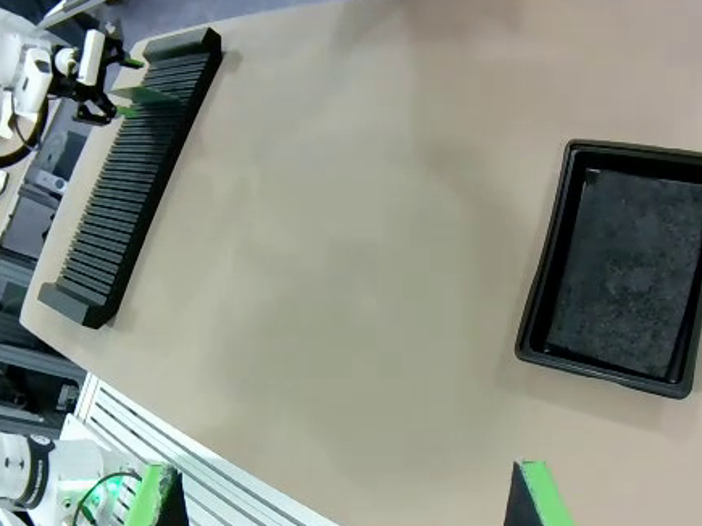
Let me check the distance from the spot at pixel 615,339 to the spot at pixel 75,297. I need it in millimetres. Best guess: 719 mm.
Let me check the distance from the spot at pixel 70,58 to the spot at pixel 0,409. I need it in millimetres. Best guess: 1803 mm.
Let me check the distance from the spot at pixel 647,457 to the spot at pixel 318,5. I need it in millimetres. Best guess: 687 mm.
